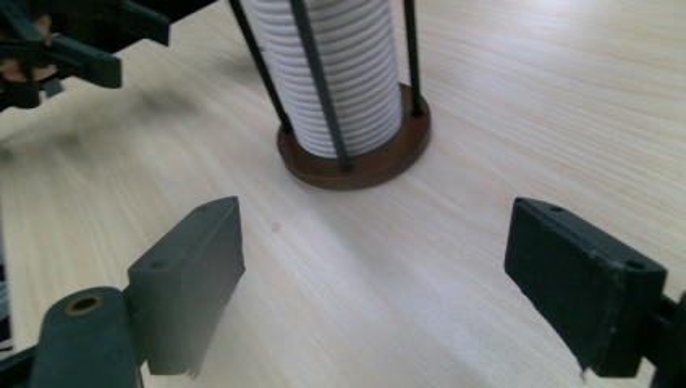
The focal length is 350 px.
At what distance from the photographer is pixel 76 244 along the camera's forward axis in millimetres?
238

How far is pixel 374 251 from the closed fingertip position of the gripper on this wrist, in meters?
0.079

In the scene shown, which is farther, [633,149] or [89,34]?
[89,34]

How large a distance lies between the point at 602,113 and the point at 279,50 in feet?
0.649

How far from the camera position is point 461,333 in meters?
0.153

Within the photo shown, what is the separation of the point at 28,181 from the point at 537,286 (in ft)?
1.270

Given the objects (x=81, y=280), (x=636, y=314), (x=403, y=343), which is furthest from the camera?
(x=81, y=280)

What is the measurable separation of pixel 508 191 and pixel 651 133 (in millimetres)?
90

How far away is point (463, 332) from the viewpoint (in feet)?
0.501

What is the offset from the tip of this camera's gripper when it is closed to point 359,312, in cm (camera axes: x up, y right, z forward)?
(-5.1, 0.0, 5.6)

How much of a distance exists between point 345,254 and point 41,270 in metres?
0.204

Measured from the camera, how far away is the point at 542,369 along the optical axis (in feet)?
0.453

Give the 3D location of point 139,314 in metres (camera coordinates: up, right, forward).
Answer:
(-0.022, -0.037, 0.064)

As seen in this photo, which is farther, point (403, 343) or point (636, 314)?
point (403, 343)

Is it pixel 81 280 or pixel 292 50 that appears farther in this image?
pixel 81 280

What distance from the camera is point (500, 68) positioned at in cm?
26.4

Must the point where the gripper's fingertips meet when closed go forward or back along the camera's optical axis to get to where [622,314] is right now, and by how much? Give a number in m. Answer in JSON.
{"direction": "back", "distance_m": 0.048}

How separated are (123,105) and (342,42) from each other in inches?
11.46

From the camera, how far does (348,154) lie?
8.51 inches

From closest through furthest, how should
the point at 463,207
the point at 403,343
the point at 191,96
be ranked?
1. the point at 403,343
2. the point at 463,207
3. the point at 191,96

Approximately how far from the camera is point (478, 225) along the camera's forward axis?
18.4 centimetres

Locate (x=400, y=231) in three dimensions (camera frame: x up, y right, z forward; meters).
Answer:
(-0.021, 0.032, 0.192)

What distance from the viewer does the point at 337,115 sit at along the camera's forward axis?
7.71 inches

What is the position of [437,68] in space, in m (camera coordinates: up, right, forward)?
(0.100, 0.076, 0.281)

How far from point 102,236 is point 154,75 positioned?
222 millimetres

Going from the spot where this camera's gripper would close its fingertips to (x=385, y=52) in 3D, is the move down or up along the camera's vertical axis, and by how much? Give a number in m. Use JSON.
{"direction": "up", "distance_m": 0.081}

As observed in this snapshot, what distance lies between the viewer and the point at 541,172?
19.7 cm
